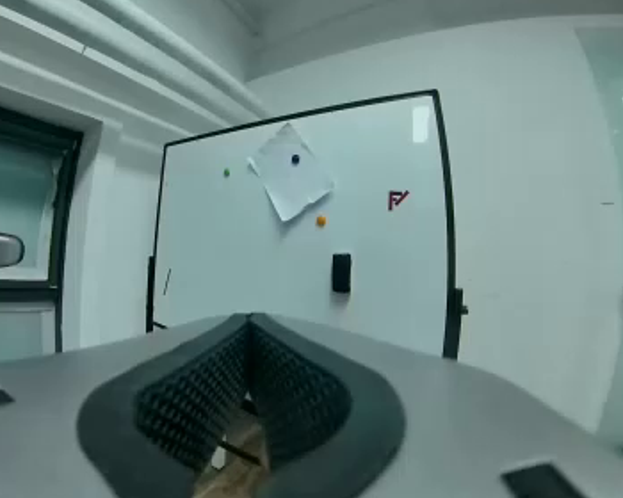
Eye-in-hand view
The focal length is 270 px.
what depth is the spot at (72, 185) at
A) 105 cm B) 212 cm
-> A) 105 cm
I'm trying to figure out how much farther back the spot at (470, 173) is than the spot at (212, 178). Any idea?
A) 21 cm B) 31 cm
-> B) 31 cm
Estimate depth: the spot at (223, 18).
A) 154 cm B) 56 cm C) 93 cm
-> A) 154 cm
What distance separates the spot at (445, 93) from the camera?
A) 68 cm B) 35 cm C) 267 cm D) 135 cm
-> D) 135 cm
